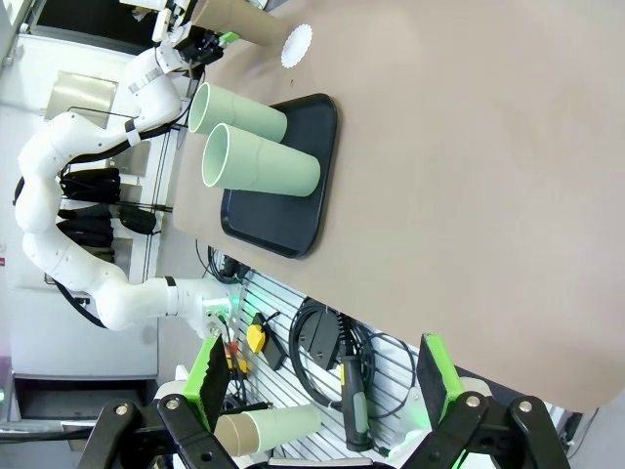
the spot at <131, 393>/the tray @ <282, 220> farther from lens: the spot at <131, 393>
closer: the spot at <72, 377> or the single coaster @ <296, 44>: the single coaster @ <296, 44>
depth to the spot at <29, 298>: 3.37 meters
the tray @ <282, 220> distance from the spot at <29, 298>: 4.52 meters
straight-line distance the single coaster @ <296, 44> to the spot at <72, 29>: 4.32 meters
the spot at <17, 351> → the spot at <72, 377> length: 0.90 meters
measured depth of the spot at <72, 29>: 2.98 meters
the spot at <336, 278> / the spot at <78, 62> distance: 4.48 meters
